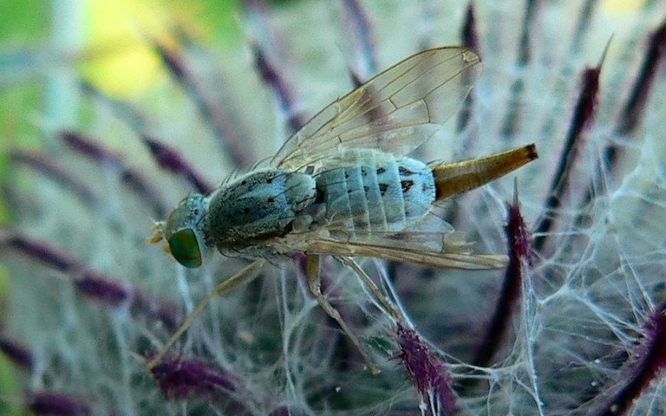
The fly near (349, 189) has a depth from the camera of 3 centimeters.
